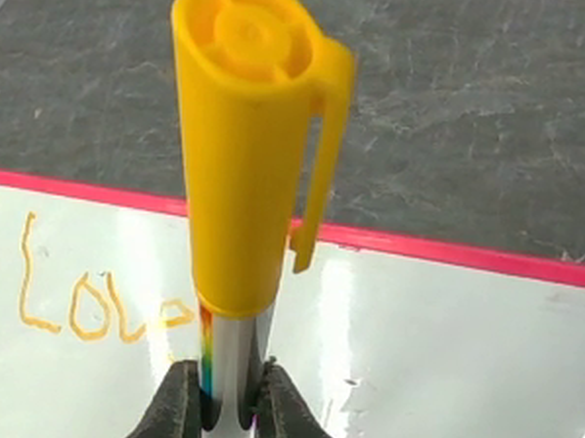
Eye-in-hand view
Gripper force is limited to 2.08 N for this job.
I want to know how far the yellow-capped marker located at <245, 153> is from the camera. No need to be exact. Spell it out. Seven centimetres.
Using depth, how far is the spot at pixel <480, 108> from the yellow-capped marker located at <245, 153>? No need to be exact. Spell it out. Forty-three centimetres.
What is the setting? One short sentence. A white board with a pink edge lies on a dark grey, stone-like surface.
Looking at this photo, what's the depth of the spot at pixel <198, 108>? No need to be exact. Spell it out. Seven centimetres.
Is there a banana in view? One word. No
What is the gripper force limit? 2.08 N
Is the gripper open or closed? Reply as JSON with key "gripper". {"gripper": "closed"}
